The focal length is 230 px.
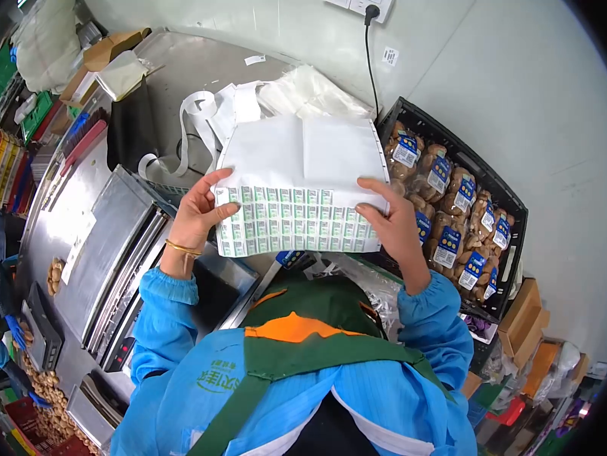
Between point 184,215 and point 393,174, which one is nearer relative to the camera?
point 184,215

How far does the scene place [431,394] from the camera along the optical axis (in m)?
0.155

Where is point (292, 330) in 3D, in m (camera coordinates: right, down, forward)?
(-0.011, 0.115, 0.243)

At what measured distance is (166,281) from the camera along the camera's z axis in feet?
0.977

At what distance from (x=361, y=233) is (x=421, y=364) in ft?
0.720

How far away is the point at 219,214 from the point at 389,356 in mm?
292

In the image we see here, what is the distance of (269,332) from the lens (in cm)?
24.3

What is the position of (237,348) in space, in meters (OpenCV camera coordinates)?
(-0.068, 0.131, 0.220)

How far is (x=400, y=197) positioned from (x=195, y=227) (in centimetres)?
29.1

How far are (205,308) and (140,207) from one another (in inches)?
10.56

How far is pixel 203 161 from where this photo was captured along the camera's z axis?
23.81 inches

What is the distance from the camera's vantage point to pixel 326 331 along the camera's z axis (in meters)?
0.258

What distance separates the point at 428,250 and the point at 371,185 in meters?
0.353

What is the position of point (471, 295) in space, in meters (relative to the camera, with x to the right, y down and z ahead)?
(0.487, 0.193, 0.522)

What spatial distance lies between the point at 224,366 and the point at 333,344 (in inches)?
4.56

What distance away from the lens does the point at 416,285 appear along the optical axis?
0.320m

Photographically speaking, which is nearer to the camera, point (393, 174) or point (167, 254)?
point (167, 254)

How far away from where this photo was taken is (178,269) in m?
0.316

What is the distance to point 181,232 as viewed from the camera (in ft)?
0.977

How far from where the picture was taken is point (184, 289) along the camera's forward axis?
31.9 cm
